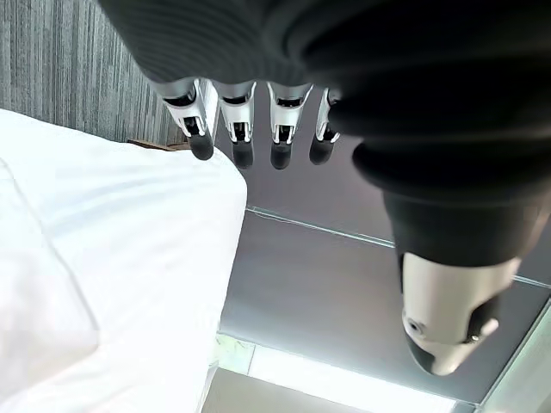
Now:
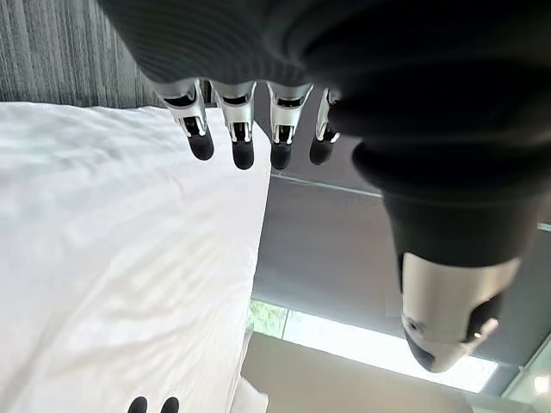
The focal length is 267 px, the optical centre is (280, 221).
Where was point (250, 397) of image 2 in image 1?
out of view
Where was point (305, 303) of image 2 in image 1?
[274, 338]
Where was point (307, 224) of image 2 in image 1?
[279, 257]
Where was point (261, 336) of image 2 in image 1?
[226, 372]
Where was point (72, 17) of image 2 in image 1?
[58, 56]
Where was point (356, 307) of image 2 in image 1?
[325, 342]
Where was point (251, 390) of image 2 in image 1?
out of view
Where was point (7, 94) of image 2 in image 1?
out of view
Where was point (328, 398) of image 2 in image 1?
out of view
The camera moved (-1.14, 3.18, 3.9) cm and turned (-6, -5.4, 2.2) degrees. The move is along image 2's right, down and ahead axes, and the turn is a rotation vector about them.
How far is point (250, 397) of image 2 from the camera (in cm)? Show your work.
Match in image 1: out of view, so can't triangulate
Depth ≈ 135.9 cm
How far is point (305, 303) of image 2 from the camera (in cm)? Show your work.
Match in image 1: (274, 338)
Lens distortion: small
With the camera's turn undone = (274, 338) rotated by (6, 5.4, -2.2) degrees = (303, 306)
Parallax in y = 306 - 303 = 3 px, too small to triangulate
Depth ≈ 222.3 cm
